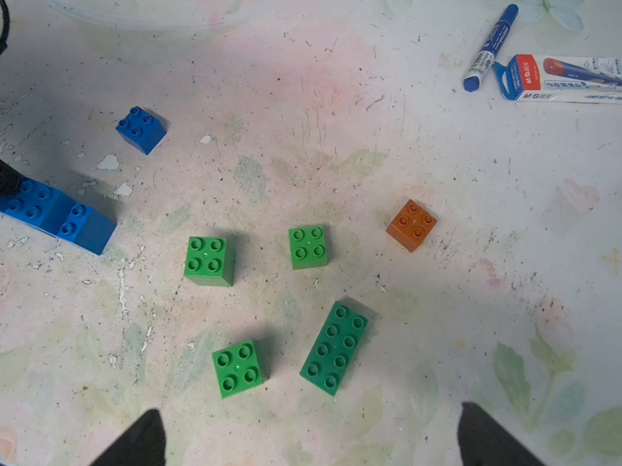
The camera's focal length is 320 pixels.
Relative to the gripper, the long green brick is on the right.
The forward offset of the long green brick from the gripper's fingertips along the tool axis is 134mm.
